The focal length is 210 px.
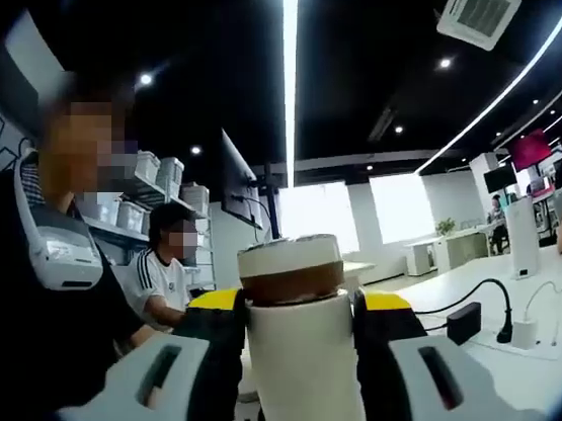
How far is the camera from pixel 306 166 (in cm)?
426.2

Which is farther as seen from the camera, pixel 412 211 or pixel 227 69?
pixel 412 211

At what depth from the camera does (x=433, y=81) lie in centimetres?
207.8

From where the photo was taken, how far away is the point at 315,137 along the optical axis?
3.64 m

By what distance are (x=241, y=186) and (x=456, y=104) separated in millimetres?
3974

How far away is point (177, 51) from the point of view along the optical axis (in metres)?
1.61

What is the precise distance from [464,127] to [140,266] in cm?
548.7

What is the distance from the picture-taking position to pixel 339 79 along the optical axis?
230.1 cm

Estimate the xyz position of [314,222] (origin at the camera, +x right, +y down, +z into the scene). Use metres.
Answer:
(0.772, 0.272, 4.917)

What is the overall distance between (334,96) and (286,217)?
2990mm

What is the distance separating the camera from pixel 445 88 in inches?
84.94

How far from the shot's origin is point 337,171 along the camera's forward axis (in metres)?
5.13

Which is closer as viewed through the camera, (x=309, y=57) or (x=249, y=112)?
(x=309, y=57)

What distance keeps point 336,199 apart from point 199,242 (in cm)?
337.3

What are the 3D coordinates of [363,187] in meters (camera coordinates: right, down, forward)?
(2.089, -0.567, 5.157)

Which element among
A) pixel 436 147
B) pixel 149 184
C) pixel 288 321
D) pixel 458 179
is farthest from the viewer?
pixel 458 179

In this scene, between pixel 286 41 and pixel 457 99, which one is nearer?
pixel 286 41

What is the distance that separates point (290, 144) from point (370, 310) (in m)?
3.13

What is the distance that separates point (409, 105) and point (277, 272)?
148.49 inches

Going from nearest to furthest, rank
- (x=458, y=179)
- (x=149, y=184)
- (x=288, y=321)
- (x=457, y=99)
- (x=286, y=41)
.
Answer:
(x=288, y=321) < (x=286, y=41) < (x=149, y=184) < (x=457, y=99) < (x=458, y=179)

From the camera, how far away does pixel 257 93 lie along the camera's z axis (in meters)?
2.46

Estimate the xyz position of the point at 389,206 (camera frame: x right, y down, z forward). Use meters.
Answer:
(2.729, -0.057, 4.921)

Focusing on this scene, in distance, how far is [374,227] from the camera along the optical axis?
15.736ft
